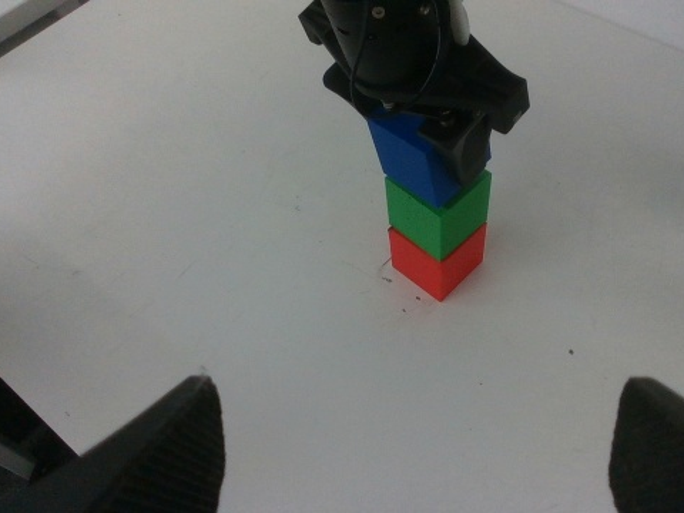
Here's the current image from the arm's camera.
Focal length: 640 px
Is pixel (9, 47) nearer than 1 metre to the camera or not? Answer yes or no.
Yes

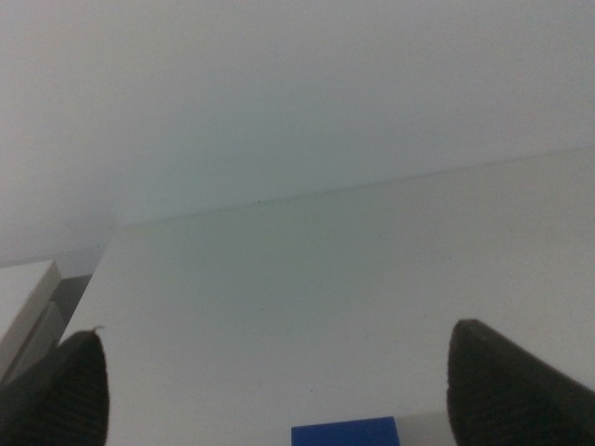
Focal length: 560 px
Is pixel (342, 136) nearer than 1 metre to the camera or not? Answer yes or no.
Yes

